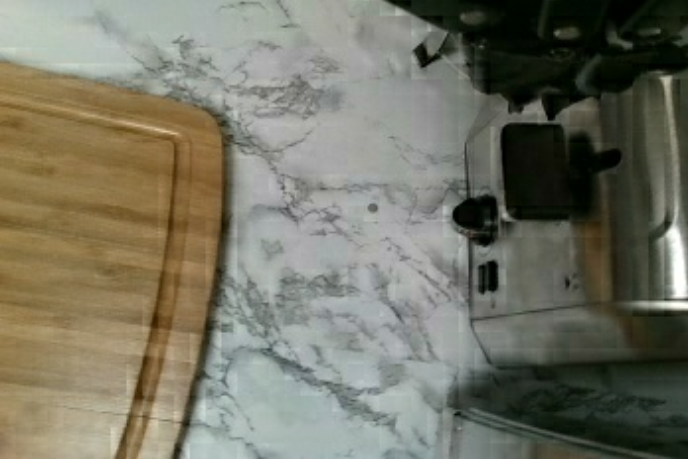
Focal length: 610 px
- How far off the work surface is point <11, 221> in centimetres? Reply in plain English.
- It's 1.8 centimetres up.
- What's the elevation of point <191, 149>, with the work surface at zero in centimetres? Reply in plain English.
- Its height is 1.9 centimetres.
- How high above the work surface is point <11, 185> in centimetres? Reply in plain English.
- Its height is 1.8 centimetres.
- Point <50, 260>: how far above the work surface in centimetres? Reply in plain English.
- Its height is 1.8 centimetres.
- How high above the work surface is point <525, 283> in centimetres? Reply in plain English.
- It's 10.2 centimetres up.
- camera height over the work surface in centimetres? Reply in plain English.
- The camera is at 36.2 centimetres.
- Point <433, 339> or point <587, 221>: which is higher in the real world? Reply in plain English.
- It's point <587, 221>.
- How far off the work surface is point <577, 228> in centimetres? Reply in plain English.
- Its height is 14.8 centimetres.
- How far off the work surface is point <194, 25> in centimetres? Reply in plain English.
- It's 0.0 centimetres up.
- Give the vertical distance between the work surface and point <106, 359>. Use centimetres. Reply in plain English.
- It's 1.8 centimetres up.
